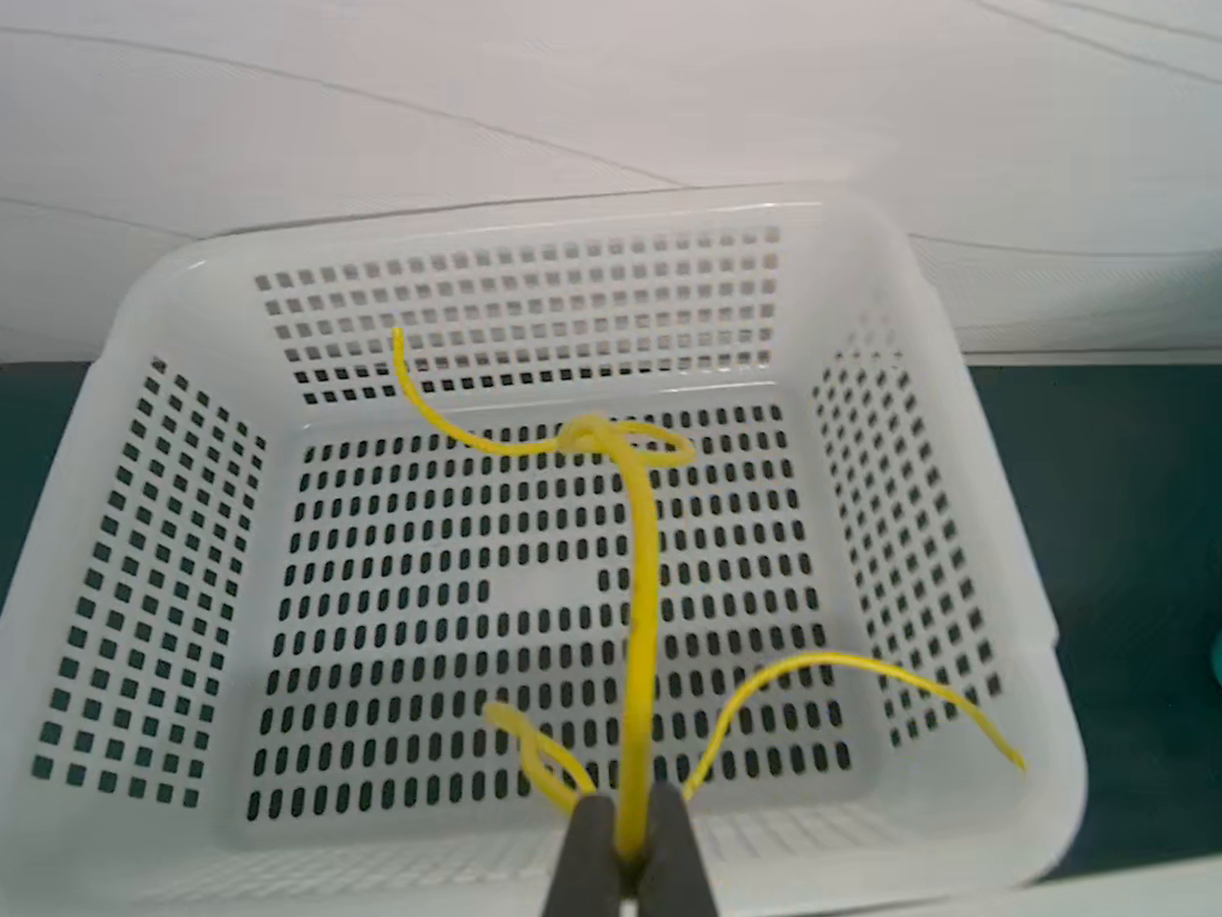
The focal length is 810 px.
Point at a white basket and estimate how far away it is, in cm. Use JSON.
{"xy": [240, 782], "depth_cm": 34.3}
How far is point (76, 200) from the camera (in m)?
0.376
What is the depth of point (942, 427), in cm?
29.7
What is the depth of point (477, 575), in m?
0.383
